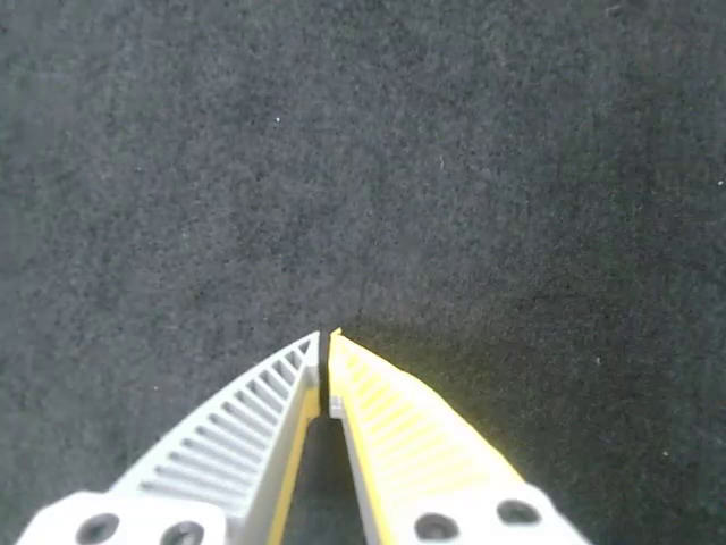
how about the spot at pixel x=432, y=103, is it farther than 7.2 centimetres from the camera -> yes
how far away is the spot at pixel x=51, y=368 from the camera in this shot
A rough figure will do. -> 13 centimetres
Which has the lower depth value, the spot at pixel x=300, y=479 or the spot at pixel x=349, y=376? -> the spot at pixel x=349, y=376
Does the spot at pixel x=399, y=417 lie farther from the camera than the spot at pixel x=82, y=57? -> no
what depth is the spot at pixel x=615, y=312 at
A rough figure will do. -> 14 centimetres
